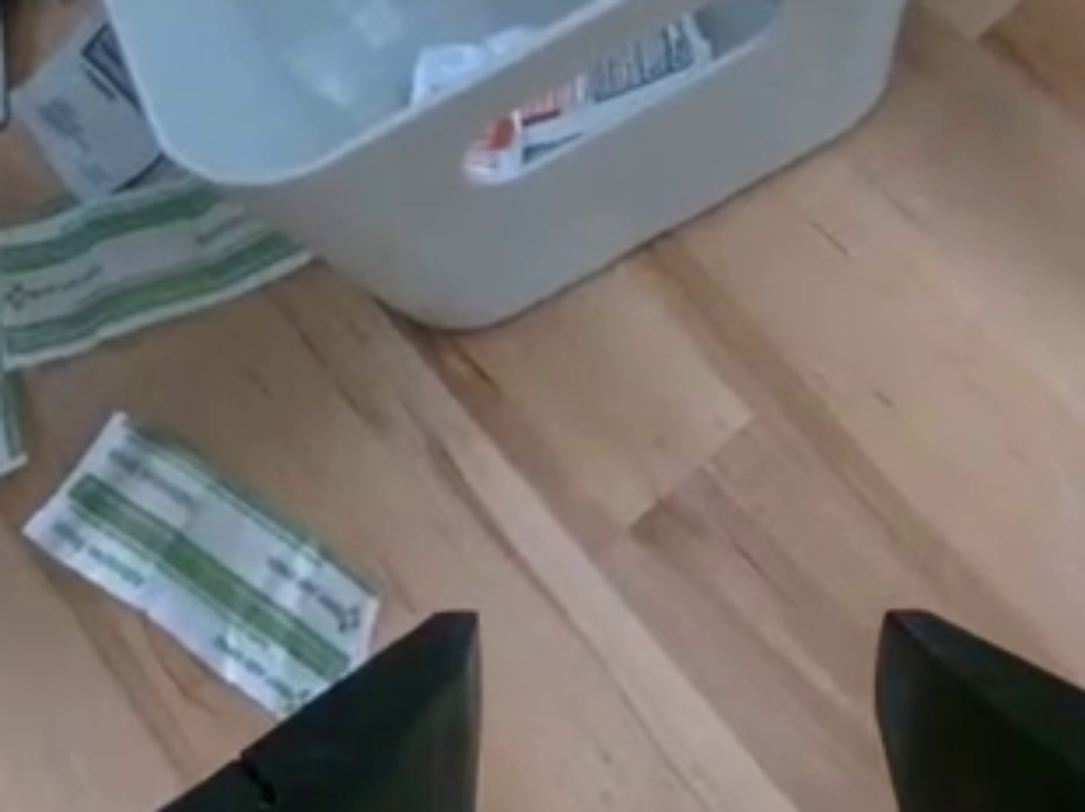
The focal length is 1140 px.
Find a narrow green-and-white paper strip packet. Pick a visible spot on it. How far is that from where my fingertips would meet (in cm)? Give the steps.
Where the fingertips would meet: at (698, 650), depth ≈ 10.9 cm
Narrow green-and-white paper strip packet: at (141, 523), depth ≈ 24.5 cm
Forward = object depth - fingertip depth = 24.5 - 10.9 = 13.6 cm
Right of the fingertips ≈ -10.7 cm
Down from the fingertips ≈ -0.4 cm
Straight-line distance = √(forward² + right² + down²) = √(13.6² + (-10.7)² + (-0.4)²) = 17.3 cm
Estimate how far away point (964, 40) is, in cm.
23.7
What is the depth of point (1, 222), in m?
0.283
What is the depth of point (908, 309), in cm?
22.4
